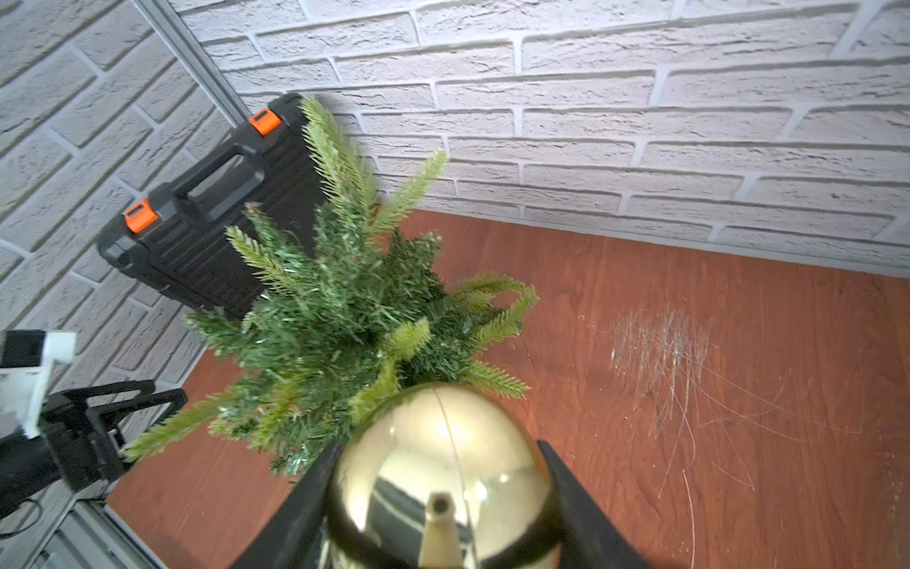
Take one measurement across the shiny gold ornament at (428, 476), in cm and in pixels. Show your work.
True size ≈ 4.8 cm
Edge pixels: (333, 476), (549, 476)
Apparent size = 549 - 333 = 216 px
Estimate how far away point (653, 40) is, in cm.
34.8
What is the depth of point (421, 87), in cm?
50.4
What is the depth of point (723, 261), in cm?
48.5
